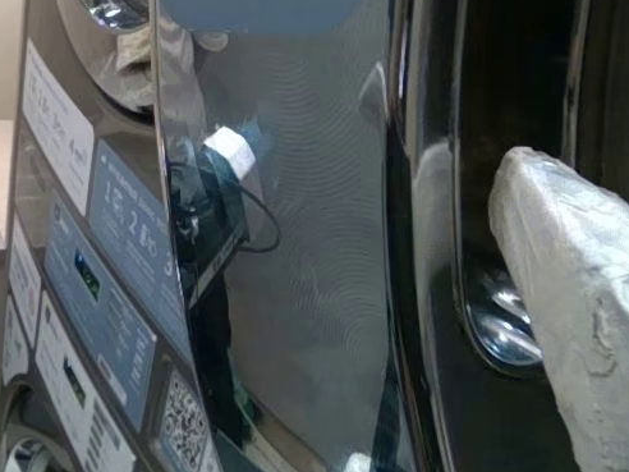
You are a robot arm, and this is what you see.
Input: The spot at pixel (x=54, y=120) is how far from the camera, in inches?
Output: 33.5 inches
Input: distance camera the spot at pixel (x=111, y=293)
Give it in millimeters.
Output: 735 millimeters
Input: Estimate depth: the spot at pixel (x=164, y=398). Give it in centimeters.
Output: 67.5 centimeters
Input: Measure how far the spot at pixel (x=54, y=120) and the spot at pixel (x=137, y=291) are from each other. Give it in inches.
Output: 10.4 inches
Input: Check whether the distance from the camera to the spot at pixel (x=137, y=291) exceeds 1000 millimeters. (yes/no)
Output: no
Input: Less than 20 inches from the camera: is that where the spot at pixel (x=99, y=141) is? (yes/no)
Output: no
